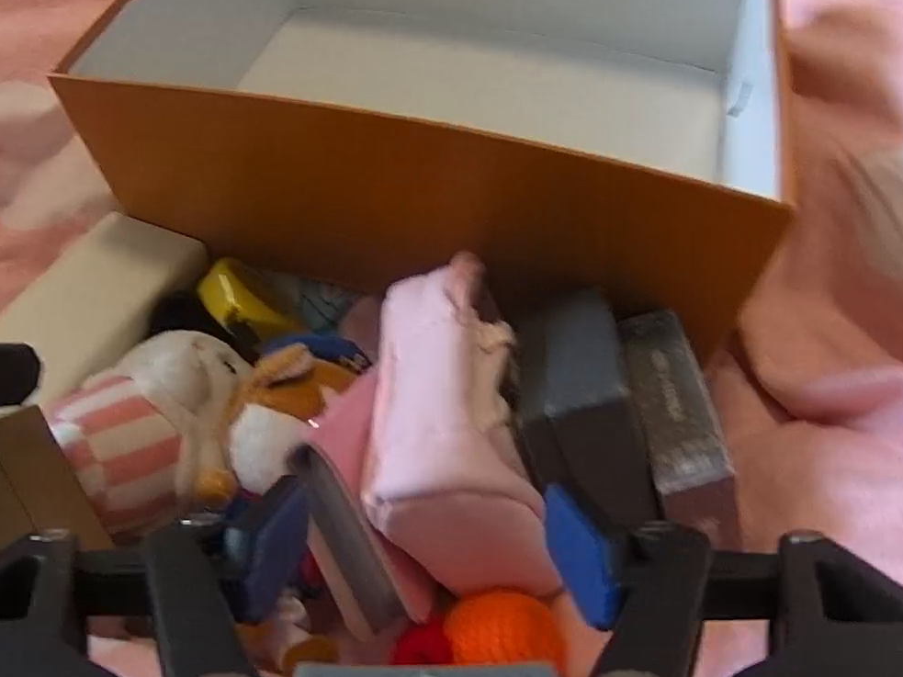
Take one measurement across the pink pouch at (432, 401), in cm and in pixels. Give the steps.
Real span ≈ 11.2 cm
Endpoints: (410, 279), (469, 594)
Span in the image = √((469 − 410)² + (594 − 279)²) = 320 px
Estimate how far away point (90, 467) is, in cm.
22.1
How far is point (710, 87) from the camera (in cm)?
36.7
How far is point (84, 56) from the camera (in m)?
0.267
